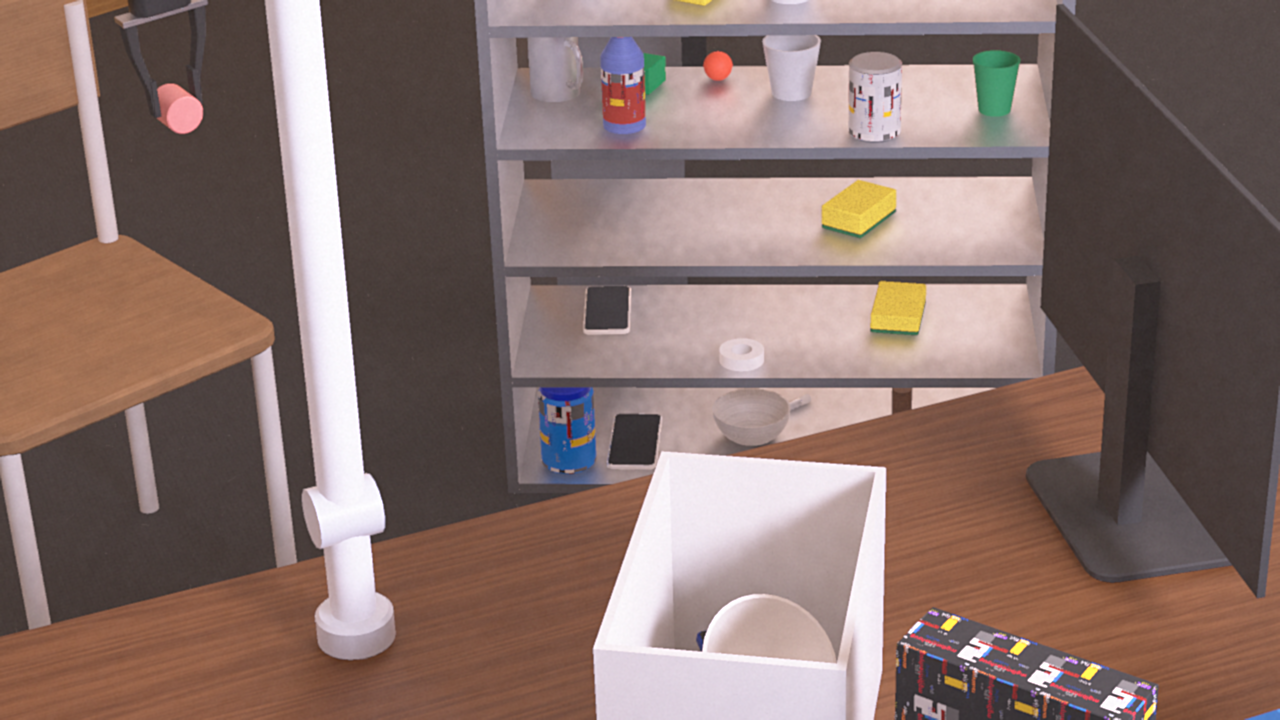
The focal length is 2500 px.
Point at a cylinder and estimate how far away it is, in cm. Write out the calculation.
Location: (179, 109)
Edges: (158, 95), (197, 124)
Apparent size = √((197 - 158)² + (124 - 95)²) = 49 px
Actual size ≈ 4.9 cm
Depth = focal length · actual size / apparent size = 2500 · 4.9 / 49 = 250.0 cm
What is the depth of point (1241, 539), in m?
2.242
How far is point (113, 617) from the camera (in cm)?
241.3
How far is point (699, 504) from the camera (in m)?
2.238
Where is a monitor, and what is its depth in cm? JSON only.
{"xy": [1158, 331], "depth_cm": 237.6}
